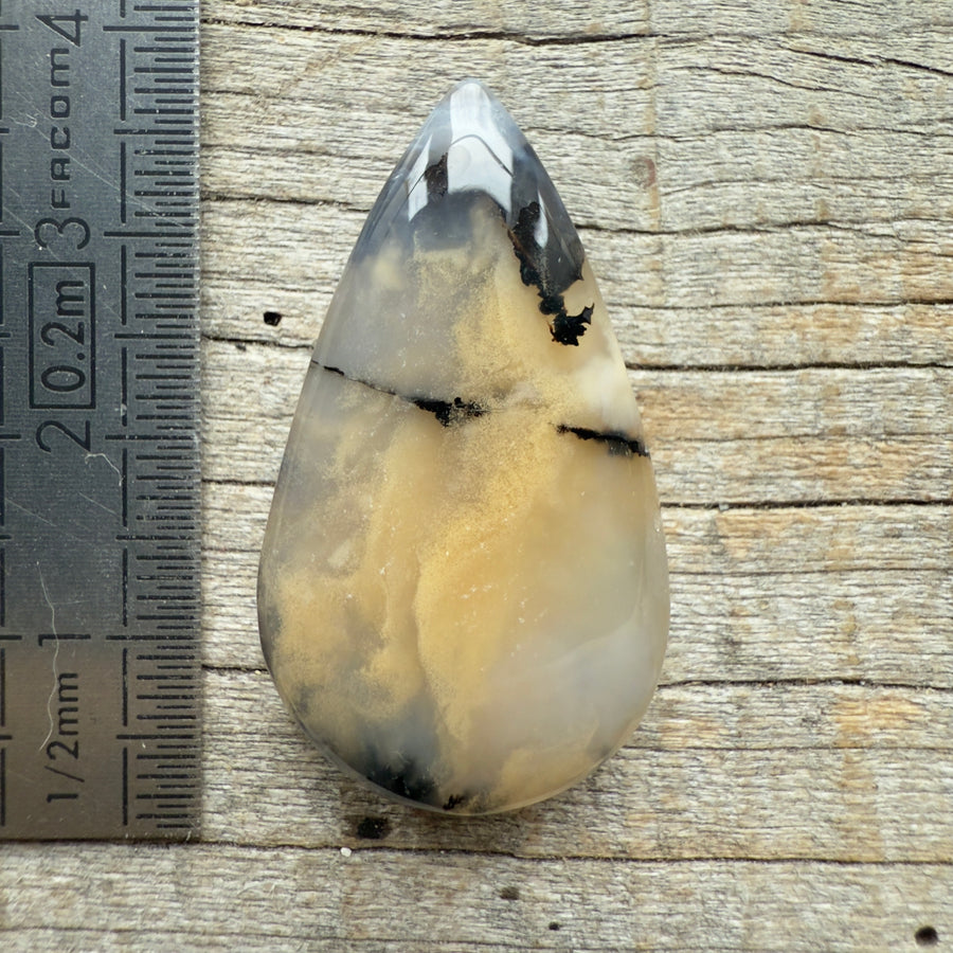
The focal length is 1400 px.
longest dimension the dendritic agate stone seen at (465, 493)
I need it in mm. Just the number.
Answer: 36
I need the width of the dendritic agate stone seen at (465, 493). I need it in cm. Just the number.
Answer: 1.9
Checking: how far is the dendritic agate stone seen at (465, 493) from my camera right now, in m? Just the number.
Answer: 0.068
